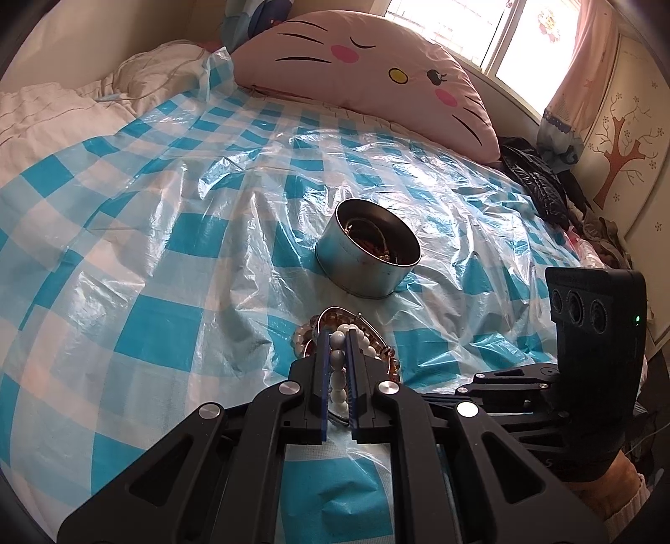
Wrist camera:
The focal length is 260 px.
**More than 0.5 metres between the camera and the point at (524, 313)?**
No

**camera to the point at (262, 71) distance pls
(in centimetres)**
~61.8 centimetres

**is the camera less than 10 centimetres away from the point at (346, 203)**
No

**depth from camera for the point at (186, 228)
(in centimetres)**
~22.4 centimetres

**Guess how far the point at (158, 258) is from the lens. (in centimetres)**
~18.8 centimetres

